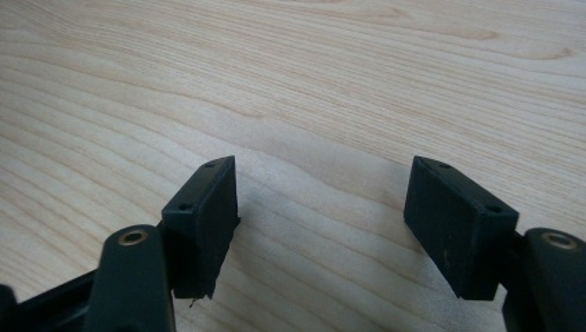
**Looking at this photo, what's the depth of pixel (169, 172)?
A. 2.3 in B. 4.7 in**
B. 4.7 in

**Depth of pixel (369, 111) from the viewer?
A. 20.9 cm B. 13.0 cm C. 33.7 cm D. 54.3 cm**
B. 13.0 cm

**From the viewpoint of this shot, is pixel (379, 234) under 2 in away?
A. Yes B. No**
B. No

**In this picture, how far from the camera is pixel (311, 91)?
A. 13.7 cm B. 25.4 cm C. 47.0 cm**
A. 13.7 cm

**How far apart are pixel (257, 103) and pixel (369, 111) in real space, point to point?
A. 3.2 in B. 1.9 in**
B. 1.9 in

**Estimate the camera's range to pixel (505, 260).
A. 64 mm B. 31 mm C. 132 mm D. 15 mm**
A. 64 mm

